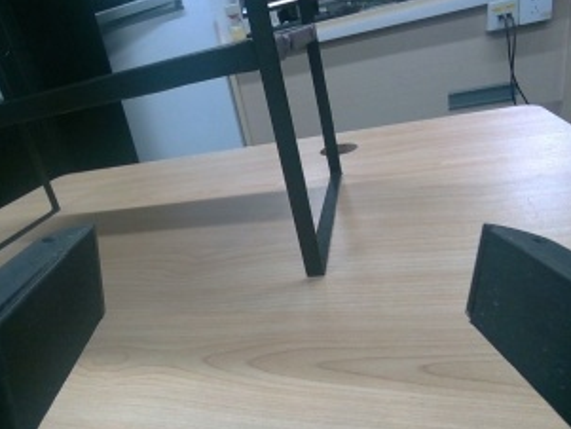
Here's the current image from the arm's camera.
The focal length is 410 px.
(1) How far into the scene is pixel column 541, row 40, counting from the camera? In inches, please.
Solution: Estimated at 56.9 in.
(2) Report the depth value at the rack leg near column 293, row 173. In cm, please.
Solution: That's 21.8 cm.
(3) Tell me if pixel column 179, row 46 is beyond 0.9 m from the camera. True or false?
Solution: True.
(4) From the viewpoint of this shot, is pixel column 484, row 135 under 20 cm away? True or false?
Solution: False.
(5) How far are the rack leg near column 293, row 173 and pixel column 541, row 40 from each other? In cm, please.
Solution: 159.1 cm
